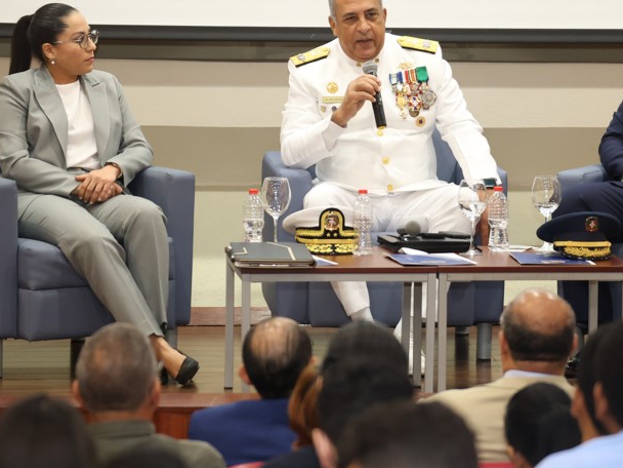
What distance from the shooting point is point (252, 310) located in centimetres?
1048

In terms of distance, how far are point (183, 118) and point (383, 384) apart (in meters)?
6.94

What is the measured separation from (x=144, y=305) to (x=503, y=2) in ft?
11.3

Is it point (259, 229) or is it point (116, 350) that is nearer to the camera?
point (116, 350)

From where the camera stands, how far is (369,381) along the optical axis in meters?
4.16

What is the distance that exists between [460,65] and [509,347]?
18.8 feet

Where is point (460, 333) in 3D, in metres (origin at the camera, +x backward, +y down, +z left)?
(-9.87, 0.39, -0.59)

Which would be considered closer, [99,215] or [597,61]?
[99,215]

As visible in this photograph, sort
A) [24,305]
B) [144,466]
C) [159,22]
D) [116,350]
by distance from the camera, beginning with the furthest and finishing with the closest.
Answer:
1. [159,22]
2. [24,305]
3. [116,350]
4. [144,466]

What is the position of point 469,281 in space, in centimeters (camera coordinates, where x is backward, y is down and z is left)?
(-867, 17, -55)

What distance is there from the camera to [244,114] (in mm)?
11046

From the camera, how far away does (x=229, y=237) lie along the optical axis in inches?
445

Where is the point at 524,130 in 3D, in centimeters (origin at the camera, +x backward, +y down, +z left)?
(-1138, -47, -97)

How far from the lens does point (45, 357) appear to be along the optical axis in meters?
9.05

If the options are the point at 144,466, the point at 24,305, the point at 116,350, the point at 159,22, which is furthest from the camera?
the point at 159,22

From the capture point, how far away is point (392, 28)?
10.9 m

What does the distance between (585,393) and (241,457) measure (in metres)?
0.94

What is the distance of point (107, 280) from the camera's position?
797 cm

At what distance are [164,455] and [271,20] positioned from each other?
26.3ft

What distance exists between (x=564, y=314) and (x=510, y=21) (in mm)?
5718

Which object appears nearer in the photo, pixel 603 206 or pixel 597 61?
pixel 603 206

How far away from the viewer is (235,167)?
11.3 m

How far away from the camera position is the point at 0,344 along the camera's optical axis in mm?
8241
